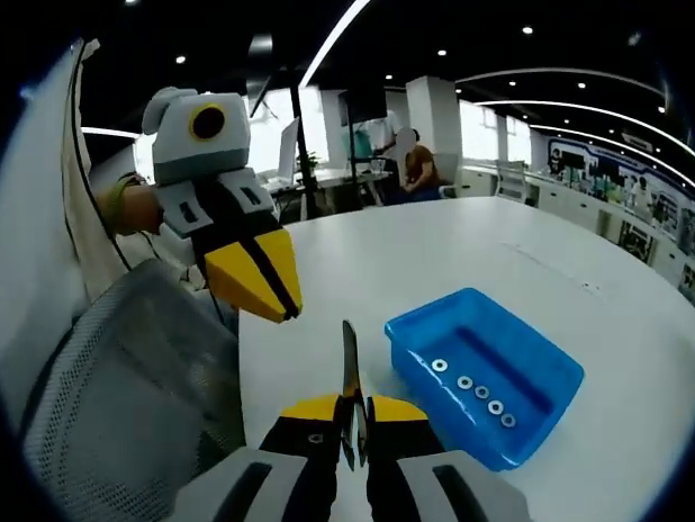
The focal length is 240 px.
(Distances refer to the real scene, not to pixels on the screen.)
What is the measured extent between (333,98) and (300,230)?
4.322 meters

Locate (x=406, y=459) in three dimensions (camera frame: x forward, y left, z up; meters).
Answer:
(0.048, -0.016, -0.055)

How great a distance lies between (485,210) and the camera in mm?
741

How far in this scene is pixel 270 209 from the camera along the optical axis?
0.462 ft

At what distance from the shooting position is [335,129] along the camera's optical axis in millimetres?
4023

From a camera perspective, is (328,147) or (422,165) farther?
(328,147)

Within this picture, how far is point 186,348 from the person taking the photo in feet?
0.645

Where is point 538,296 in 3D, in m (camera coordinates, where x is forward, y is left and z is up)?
(0.288, -0.306, -0.050)

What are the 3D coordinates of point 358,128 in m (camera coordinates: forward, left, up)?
(1.760, -0.082, 1.106)

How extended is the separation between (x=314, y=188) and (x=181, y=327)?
80.4 centimetres

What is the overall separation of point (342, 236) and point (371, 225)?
4.28 inches

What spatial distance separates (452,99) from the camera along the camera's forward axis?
124.26 inches

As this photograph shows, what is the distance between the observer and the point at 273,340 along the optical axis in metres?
0.273

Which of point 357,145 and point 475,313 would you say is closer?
point 475,313

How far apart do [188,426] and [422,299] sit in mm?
324

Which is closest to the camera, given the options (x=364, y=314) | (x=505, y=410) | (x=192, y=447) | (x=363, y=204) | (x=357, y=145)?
(x=192, y=447)

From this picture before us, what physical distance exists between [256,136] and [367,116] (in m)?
2.870

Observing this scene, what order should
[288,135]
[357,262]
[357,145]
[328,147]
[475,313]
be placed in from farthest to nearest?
[328,147] > [357,145] > [288,135] > [357,262] > [475,313]

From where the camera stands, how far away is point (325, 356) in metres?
0.245

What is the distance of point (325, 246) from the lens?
0.535 meters

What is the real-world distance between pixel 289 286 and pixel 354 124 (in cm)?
203.0

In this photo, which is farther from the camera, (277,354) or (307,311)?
(307,311)

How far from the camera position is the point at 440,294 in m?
0.328
